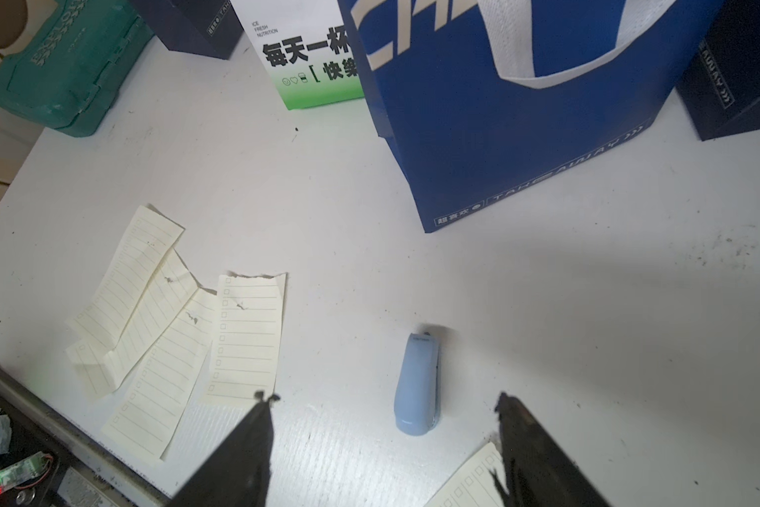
How wide must the gripper open to fit around the light-blue stapler?
A: 5 cm
B: 3 cm
B: 3 cm
Distance of the light-blue stapler from the lens?
A: 44 cm
B: 160 cm
C: 83 cm
D: 23 cm
D: 23 cm
